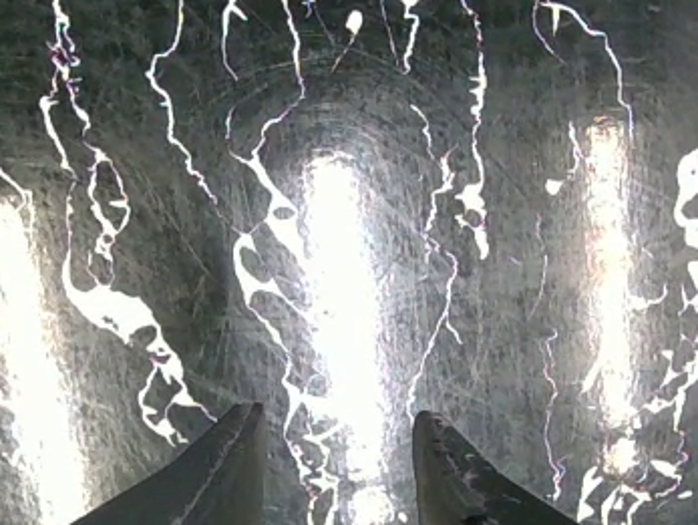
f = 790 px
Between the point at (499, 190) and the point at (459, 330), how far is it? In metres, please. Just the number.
0.052

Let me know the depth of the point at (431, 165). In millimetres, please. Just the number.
272

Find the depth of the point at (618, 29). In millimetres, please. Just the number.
280

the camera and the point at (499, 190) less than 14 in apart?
yes

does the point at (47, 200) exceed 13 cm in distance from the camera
yes

